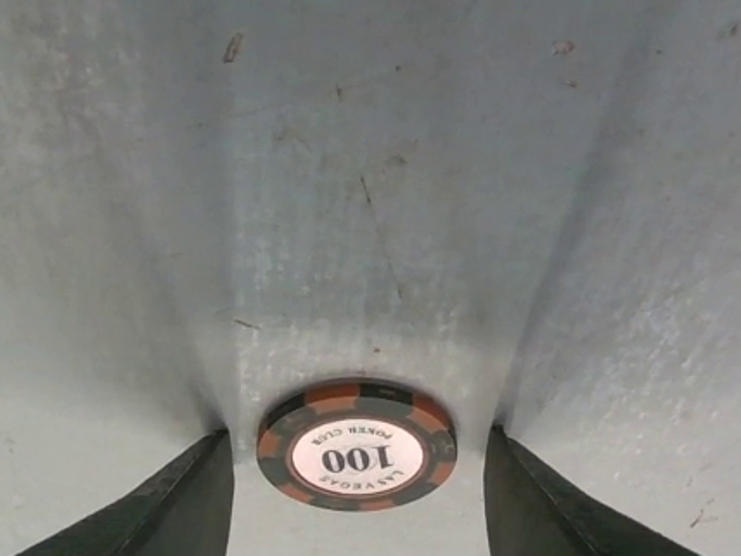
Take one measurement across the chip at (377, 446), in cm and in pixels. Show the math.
Real span ≈ 3.9 cm
Endpoints: (258, 446), (456, 446)
Span in pixels = 456 - 258 = 198 px
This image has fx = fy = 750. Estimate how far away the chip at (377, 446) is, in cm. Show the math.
Distance from the camera = focal length × real span / span in pixels = 750 × 3.9 / 198 = 14.8 cm
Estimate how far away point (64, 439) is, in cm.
14.8
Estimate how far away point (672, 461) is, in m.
0.16
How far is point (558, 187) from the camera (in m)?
0.10
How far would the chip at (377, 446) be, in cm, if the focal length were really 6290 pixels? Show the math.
Distance from the camera = focal length × real span / span in pixels = 6290 × 3.9 / 198 = 123.9 cm
